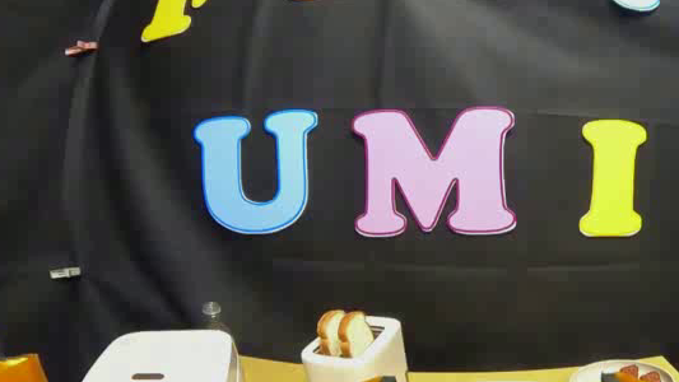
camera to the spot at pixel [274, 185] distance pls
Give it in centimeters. 96.5 cm
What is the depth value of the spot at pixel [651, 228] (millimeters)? 766 mm
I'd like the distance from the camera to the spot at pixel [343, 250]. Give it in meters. 0.938 m
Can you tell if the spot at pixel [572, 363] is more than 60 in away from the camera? no
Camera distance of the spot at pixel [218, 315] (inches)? 31.6 in
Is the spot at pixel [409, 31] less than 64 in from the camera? yes
